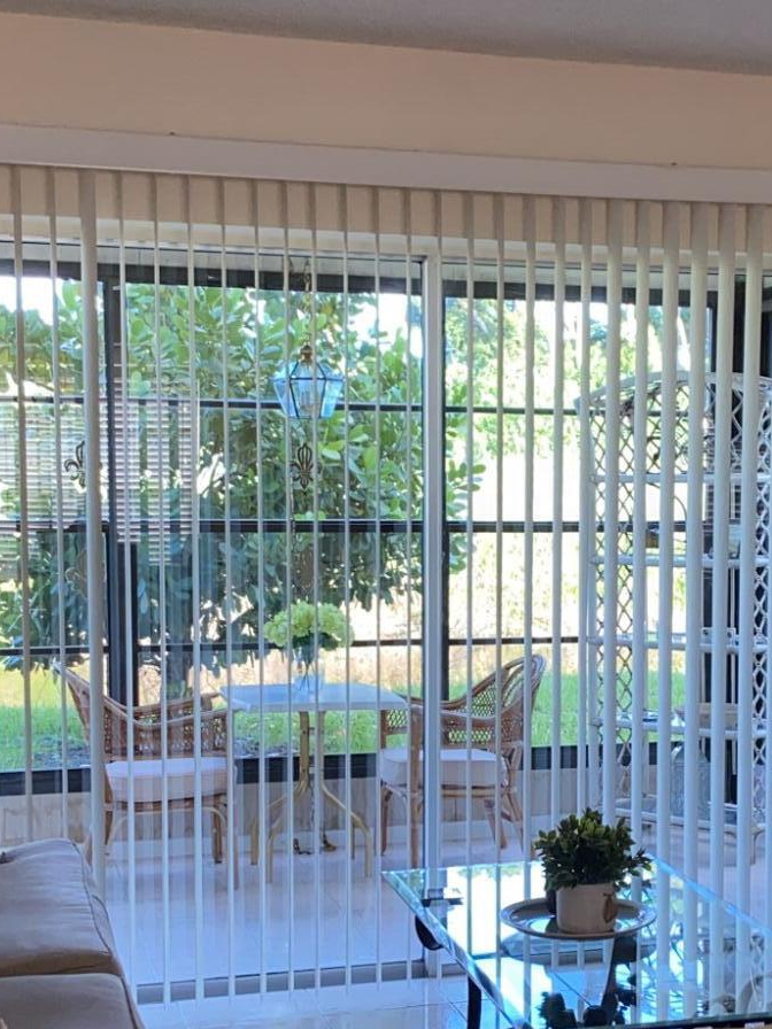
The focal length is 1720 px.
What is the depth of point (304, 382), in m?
4.332
